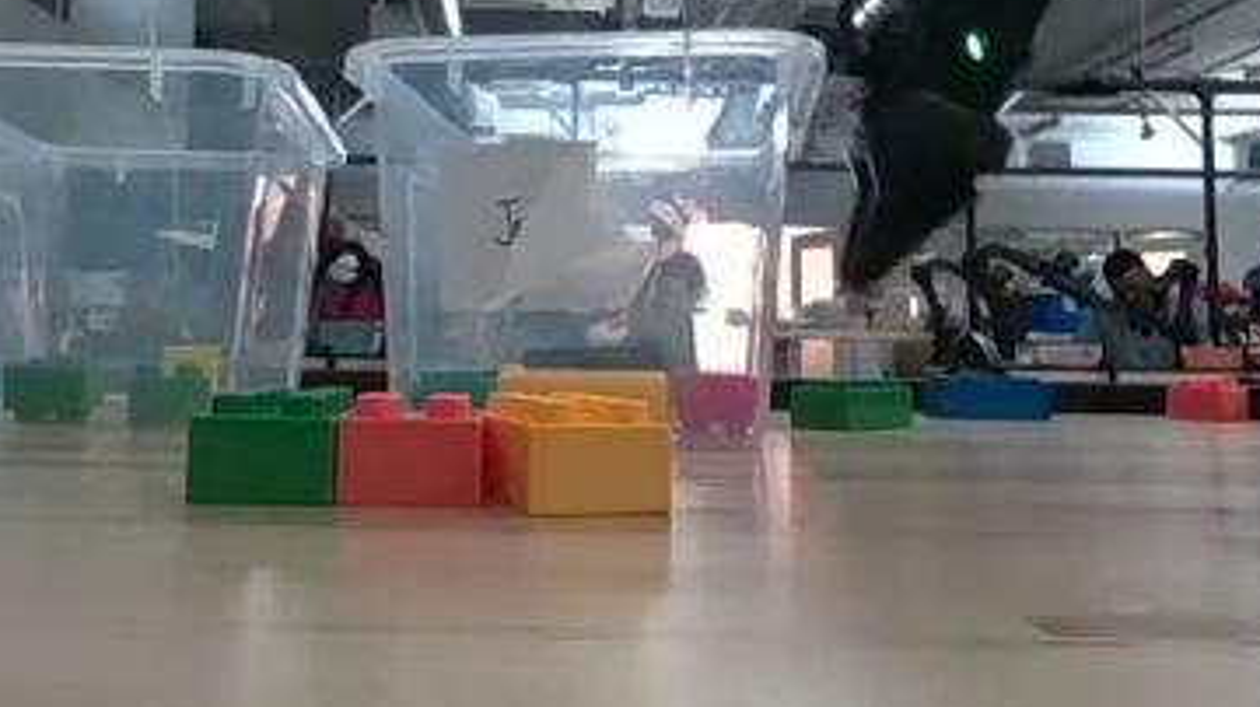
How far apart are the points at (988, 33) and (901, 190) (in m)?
0.090
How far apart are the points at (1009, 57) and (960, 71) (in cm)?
2.5
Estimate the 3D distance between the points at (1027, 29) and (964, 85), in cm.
4.4
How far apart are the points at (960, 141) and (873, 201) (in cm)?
6.3
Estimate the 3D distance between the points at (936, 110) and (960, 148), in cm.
2.0
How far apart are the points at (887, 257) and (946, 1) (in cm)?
13.3
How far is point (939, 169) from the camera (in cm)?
54.1
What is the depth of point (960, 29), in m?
0.569
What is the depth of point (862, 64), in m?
0.581
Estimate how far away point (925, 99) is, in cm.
51.1
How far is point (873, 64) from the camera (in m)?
0.577
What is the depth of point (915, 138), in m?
0.512
